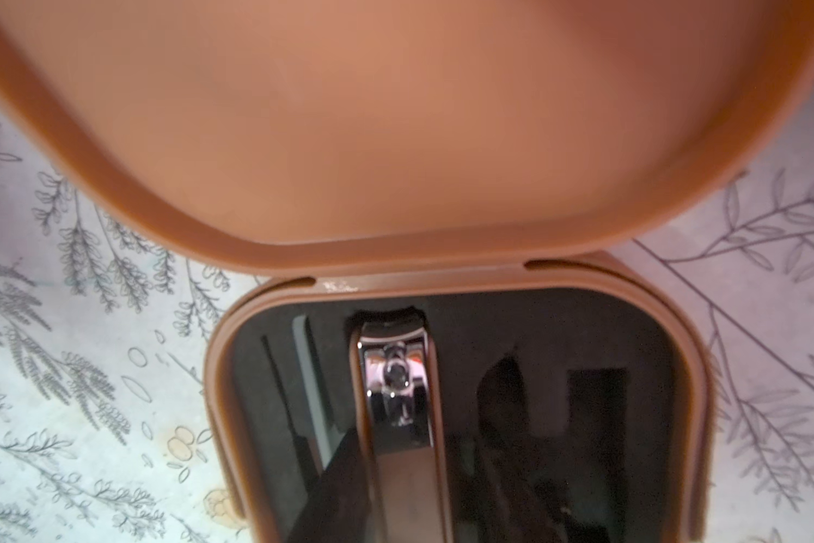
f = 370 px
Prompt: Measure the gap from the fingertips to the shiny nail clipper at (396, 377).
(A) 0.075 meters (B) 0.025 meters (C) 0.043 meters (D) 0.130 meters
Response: B

